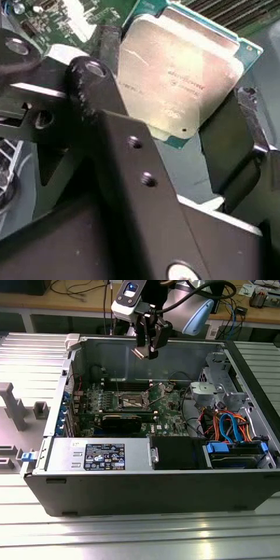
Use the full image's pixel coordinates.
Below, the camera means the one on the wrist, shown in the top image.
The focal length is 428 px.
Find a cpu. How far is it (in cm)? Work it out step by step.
Position in the image: (177, 83)
Endpoints: (120, 44), (223, 100)
Apparent span = √((223 - 120)² + (100 - 44)²) = 117 px
Actual span ≈ 4.2 cm
Depth = focal length × actual span / apparent span = 428 × 4.2 / 117 = 15.4 cm
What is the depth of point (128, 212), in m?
0.070
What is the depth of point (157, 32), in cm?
13.6
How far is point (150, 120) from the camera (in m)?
0.157
